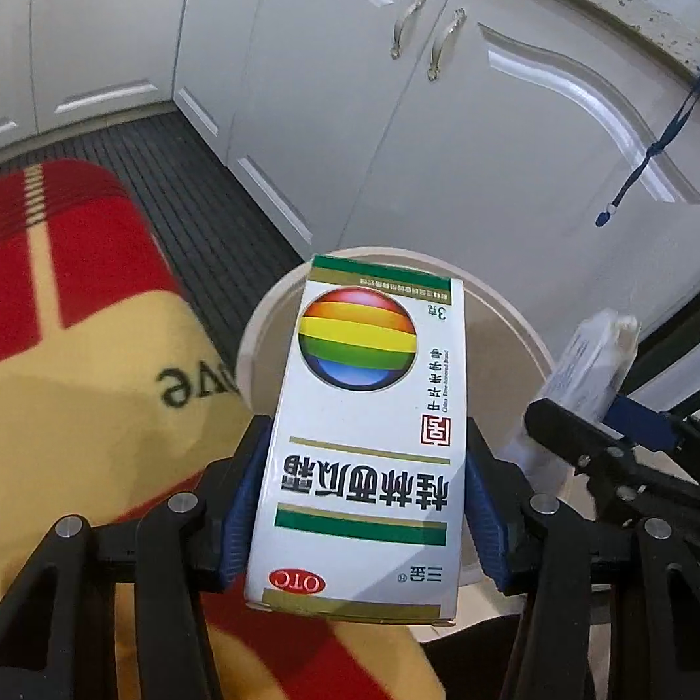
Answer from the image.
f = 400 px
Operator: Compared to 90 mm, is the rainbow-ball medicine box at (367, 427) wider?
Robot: No
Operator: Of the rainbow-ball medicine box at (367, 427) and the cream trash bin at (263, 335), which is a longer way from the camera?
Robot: The cream trash bin
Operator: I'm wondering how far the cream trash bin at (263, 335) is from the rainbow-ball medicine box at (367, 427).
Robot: 176 mm
